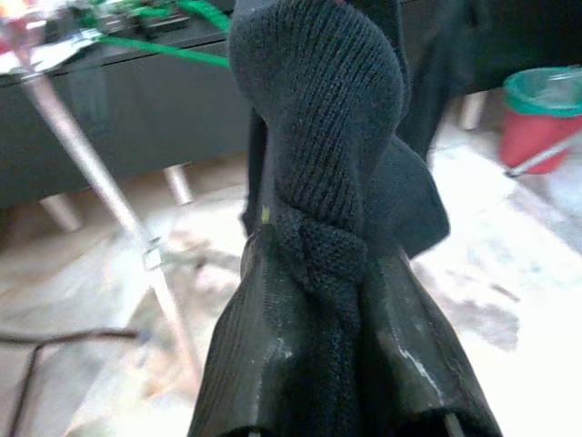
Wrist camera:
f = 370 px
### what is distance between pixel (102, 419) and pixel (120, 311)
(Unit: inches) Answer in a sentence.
The real-world distance between pixel (102, 419) and pixel (120, 311) is approximately 10.6 inches.

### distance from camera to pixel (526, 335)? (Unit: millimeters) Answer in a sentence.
The range from the camera to pixel (526, 335) is 843 millimeters.

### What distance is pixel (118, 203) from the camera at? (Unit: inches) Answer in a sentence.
Relative to the camera, pixel (118, 203) sits at a depth of 24.2 inches.

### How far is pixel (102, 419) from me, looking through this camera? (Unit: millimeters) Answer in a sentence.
From where the picture was taken, pixel (102, 419) is about 813 millimeters away.

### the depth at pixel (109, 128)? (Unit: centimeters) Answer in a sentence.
In this image, the depth of pixel (109, 128) is roughly 95.8 centimeters.

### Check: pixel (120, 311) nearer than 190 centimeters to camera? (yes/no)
yes

